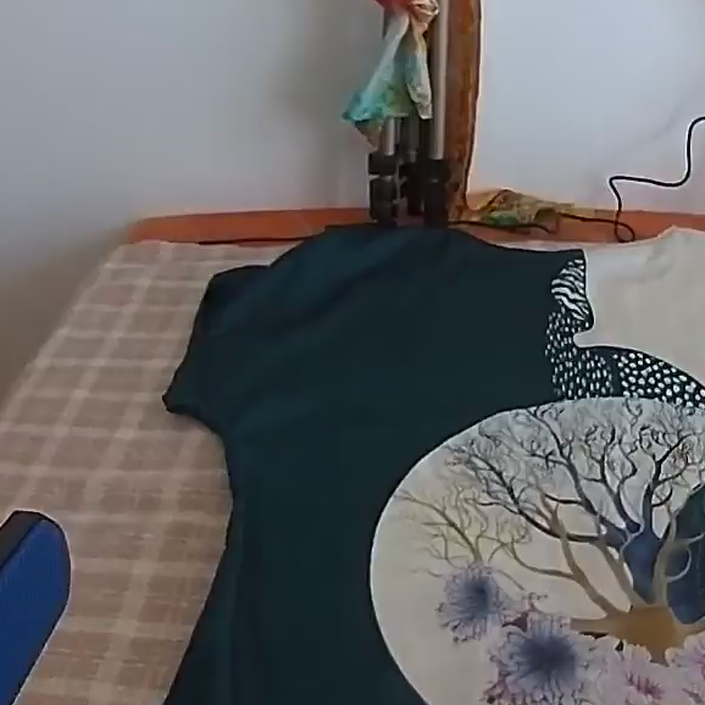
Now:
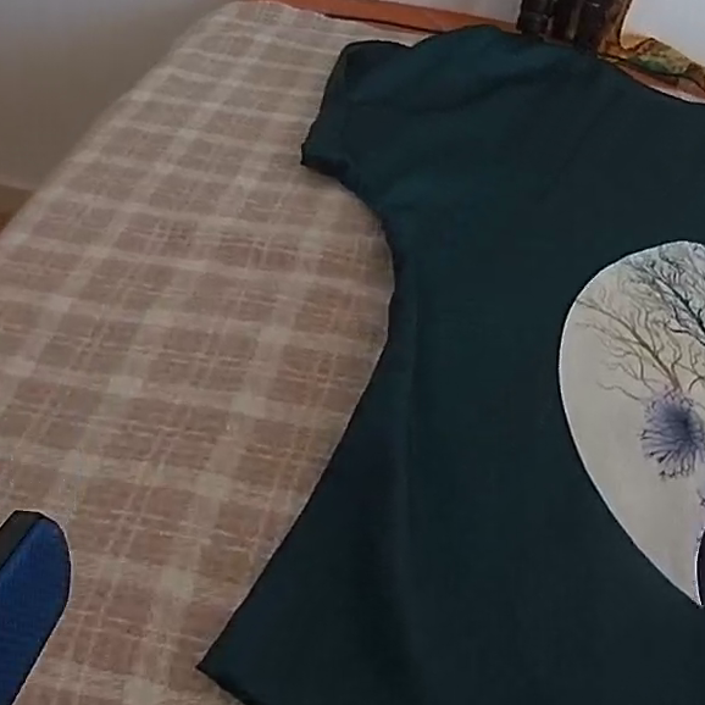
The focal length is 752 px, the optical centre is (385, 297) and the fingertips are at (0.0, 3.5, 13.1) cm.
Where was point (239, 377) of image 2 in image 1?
[118, 606]
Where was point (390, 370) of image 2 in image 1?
[220, 591]
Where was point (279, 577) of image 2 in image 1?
out of view
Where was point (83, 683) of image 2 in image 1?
out of view
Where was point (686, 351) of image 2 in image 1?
[492, 522]
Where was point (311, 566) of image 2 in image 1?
out of view
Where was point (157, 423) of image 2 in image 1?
[61, 648]
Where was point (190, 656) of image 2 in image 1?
out of view
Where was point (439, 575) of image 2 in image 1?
out of view
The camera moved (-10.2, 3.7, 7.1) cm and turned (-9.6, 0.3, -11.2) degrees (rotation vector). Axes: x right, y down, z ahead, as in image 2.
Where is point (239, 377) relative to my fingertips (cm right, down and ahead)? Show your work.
In image 1: (118, 606)
Lens distortion: too large to triangulate
Depth ~ 28.7 cm
Right of the camera = (x - centre x) * depth / focal length = (239 - 385) * 28.7 / 752 = -5.6 cm
Down from the camera = (y - centre y) * depth / focal length = (377 - 297) * 28.7 / 752 = 3.1 cm
Offset = (right, down, depth) - fingertips = (-5.6, 3.1, 28.7) - (0.0, 3.5, 13.1) = (-5.6, -0.4, 15.6) cm
Between the fingers? no
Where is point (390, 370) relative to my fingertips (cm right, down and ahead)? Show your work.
In image 1: (220, 591)
Lens distortion: too large to triangulate
Depth ~ 28.7 cm
Right of the camera = (x - centre x) * depth / focal length = (390 - 385) * 28.7 / 752 = 0.2 cm
Down from the camera = (y - centre y) * depth / focal length = (370 - 297) * 28.7 / 752 = 2.8 cm
Offset = (right, down, depth) - fingertips = (0.2, 2.8, 28.7) - (0.0, 3.5, 13.1) = (0.2, -0.7, 15.6) cm
Between the fingers? no
